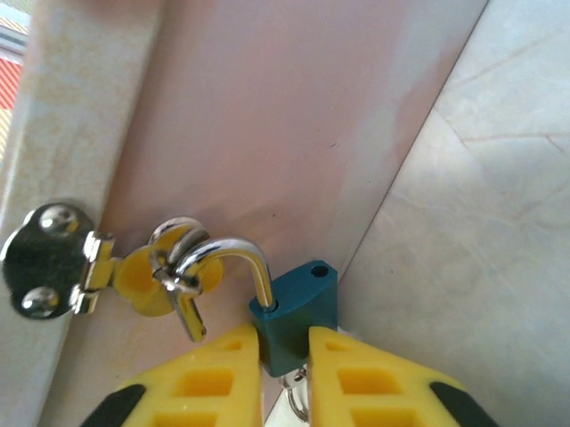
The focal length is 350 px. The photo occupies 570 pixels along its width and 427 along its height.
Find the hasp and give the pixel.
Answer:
(53, 258)

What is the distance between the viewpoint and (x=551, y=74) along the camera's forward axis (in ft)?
0.241

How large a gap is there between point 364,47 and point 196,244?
5.7 centimetres

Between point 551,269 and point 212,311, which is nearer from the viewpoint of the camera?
point 551,269

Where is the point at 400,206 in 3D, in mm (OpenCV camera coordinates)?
(33, -2, 97)

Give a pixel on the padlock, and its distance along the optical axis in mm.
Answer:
[298,307], 85 mm

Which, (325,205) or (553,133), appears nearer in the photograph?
(553,133)

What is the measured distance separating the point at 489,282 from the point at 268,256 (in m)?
0.051

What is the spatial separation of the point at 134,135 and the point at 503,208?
0.256ft

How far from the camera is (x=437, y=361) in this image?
0.268 ft

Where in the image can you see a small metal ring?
(297, 408)

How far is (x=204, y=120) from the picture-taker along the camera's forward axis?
2.70 inches

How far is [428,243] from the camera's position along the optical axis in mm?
88

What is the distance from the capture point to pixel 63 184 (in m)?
0.060

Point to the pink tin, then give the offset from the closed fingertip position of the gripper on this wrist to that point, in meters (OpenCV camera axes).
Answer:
(267, 116), offset (-0.004, -0.056, -0.019)

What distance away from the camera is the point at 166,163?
0.226 ft

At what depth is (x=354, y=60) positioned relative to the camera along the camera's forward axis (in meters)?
0.078

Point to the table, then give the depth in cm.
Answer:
[481,177], 8.1 cm

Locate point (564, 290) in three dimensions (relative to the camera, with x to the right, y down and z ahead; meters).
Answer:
(0.054, 0.014, 0.066)

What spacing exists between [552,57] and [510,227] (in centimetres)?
3.7

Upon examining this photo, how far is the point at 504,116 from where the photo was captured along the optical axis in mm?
79
